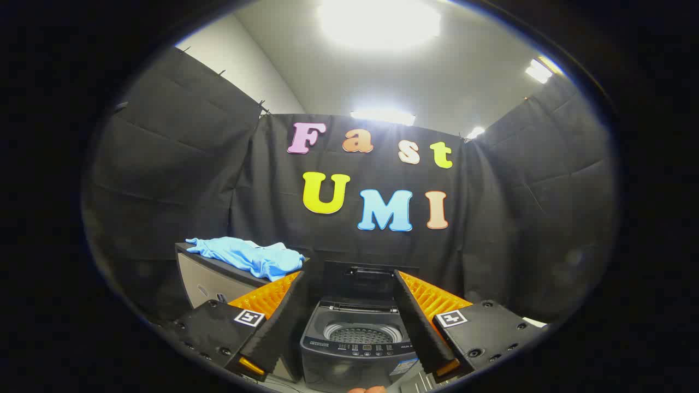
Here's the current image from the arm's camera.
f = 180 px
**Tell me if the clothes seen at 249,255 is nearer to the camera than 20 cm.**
no

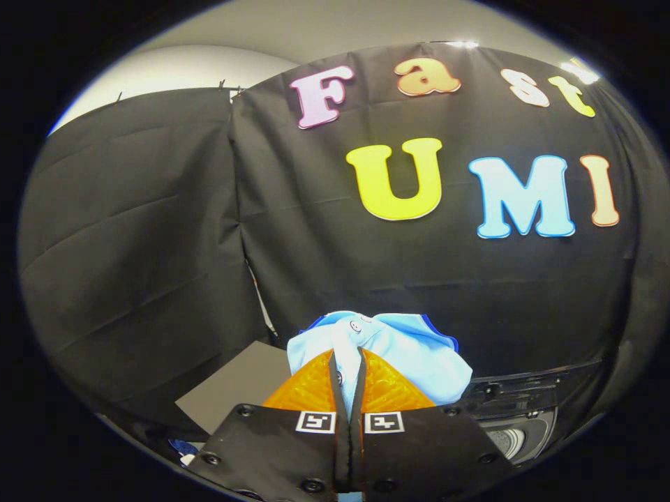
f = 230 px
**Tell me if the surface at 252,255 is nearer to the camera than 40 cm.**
no

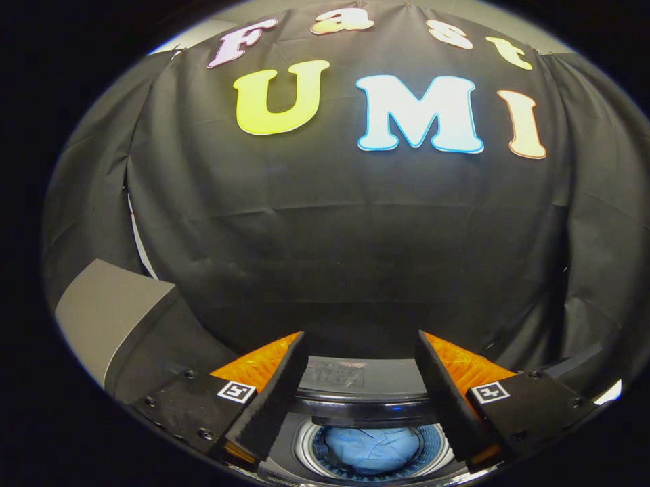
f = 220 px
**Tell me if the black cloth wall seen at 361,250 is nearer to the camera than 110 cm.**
yes

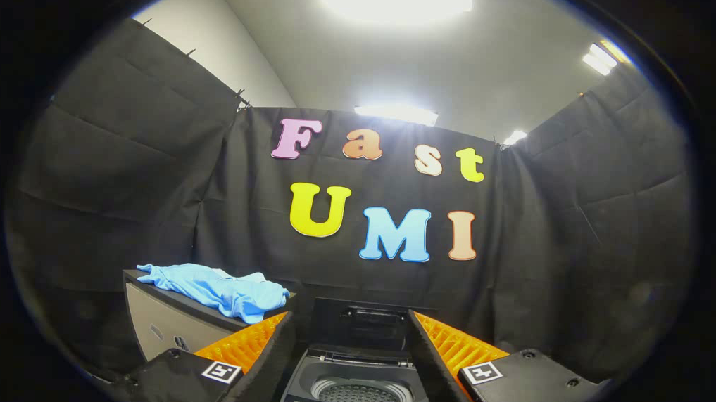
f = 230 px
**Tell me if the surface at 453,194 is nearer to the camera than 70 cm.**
no

